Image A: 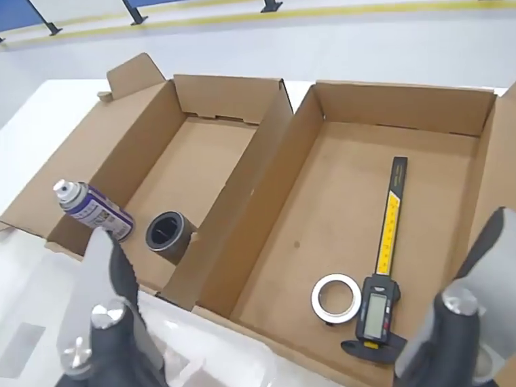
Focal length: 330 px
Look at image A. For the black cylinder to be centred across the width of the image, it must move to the right.
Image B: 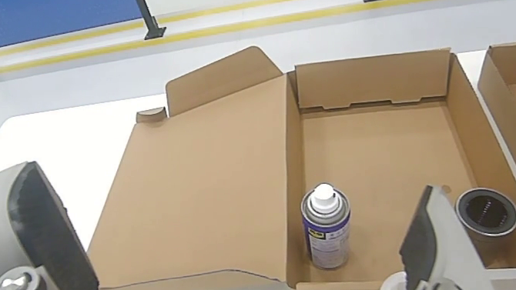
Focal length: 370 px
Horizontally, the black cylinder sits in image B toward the right.
